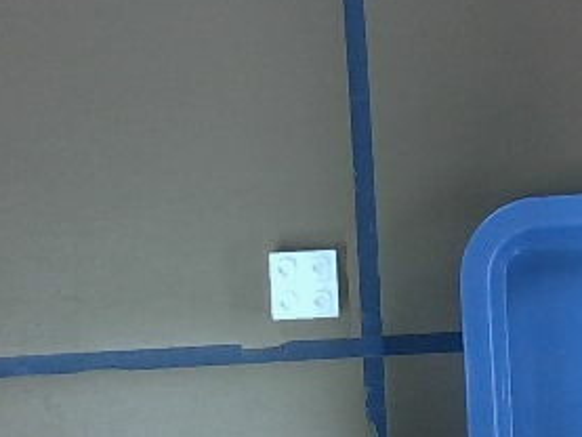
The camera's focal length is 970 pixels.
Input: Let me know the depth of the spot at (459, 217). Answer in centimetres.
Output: Approx. 47.5 centimetres
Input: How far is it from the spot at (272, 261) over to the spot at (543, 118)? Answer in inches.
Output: Approx. 5.9 inches
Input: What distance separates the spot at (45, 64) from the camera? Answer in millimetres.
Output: Approx. 488 millimetres
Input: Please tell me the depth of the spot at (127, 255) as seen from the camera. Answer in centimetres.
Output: Approx. 48.2 centimetres
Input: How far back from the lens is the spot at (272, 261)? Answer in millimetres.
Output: Approx. 476 millimetres
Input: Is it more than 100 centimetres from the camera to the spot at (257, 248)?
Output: No
